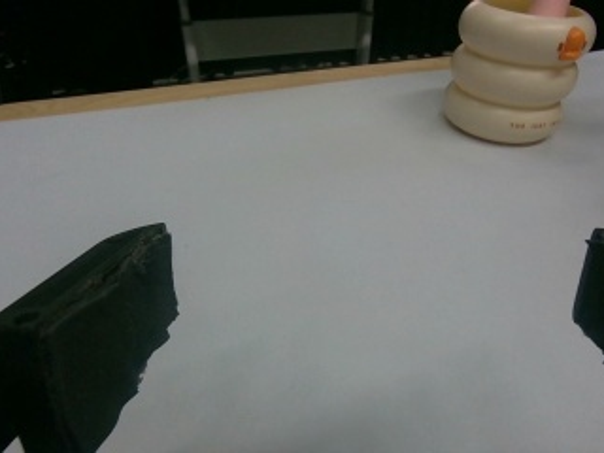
Measured in 3D, the distance from the holder seen at (514, 80) to pixel (36, 144) is 0.369 metres.
The distance from the camera to pixel (36, 144) minus the distance to pixel (346, 248) comes out to 0.095 metres.
The depth of pixel (429, 263) is 0.224 metres.
